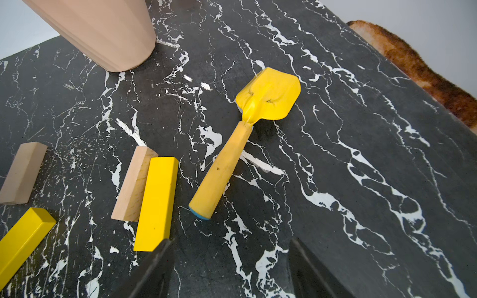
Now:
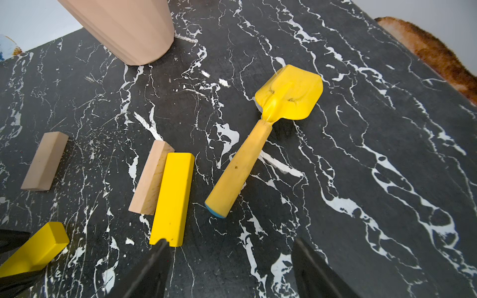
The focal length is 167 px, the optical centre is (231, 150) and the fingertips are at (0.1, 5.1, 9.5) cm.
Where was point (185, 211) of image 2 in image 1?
[170, 215]
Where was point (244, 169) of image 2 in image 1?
[226, 170]
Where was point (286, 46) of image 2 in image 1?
[265, 49]
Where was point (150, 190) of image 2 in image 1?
[133, 196]
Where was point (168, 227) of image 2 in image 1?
[153, 232]
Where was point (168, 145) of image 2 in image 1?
[151, 150]
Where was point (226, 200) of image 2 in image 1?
[209, 201]
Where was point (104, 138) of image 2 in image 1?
[86, 147]
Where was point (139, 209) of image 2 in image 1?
[122, 216]
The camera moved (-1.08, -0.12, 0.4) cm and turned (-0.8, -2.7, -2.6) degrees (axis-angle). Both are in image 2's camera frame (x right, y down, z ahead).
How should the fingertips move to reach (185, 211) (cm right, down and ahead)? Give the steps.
Same point in image 1: (170, 215)
Lens distortion: small, but non-square pixels can throw off triangulation
Estimated depth ~ 17.7 cm
Right of the camera ~ -4.9 cm
Down from the camera ~ 6.0 cm
From the fingertips = (right, down, depth) - fingertips = (-4.9, 6.0, 17.7) - (0.1, 5.1, 9.5) = (-5.0, 0.9, 8.2) cm
Would closing now pinch that exact spot? no
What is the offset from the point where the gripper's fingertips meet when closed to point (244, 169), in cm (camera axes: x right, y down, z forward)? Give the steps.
Same point in image 1: (226, 170)
Lens distortion: small
Without the rotation = (226, 170) rotated by (0.8, 2.7, 2.6) degrees = (233, 168)
Parallax in x = 233 - 244 = -11 px
Pixels from centre = 233 - 231 = 2 px
Depth = (focal length * move right - pixels from centre * move ahead) / parallax = (167 * (-1.08) - 2 * 0.4) / (-11) = (-180.36 - 0.8) / (-11) = -181.16 / (-11) = 16.5 cm
Right of the camera ~ 1.3 cm
Down from the camera ~ 1.7 cm
From the fingertips = (right, down, depth) - fingertips = (1.3, 1.7, 16.5) - (0.1, 5.1, 9.5) = (1.2, -3.4, 7.0) cm
Would closing now pinch that exact spot? no
